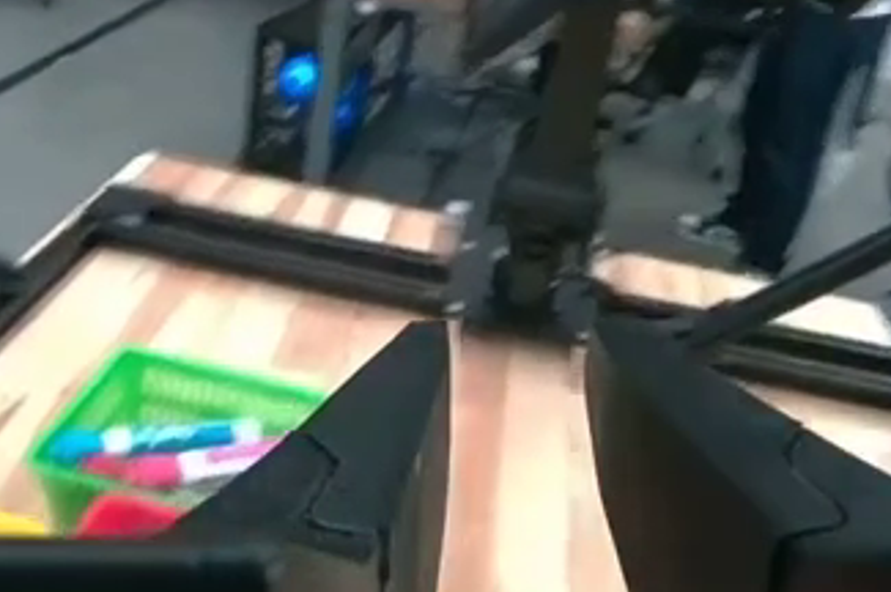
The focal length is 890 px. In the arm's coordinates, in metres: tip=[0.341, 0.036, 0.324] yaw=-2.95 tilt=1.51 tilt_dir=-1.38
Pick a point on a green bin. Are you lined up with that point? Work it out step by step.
Green bin: at (171, 445)
Spot straight below the gripper: below the picture
Error right in the picture: about -0.132 m
Error up in the picture: about 0.299 m
Picture right, in the arm's axes = (cos(yaw), sin(yaw)) = (cos(-2.95), sin(-2.95)) = (-0.982, -0.190)
Picture up, in the arm's axes = (-sin(yaw), cos(yaw)) = (0.190, -0.982)
Move = error right * picture right + error up * picture up = -0.132 * (-0.982, -0.190) + 0.299 * (0.190, -0.982) = (0.186, -0.269) m
Target = tip + move = (0.341, 0.036) + (0.186, -0.269) = (0.527, -0.233) m
Distance to move = sqrt(0.186^2 + (-0.269)^2) = 0.327 m
Lined up (within 0.02 m)? 0.327 >= 0.02, so no
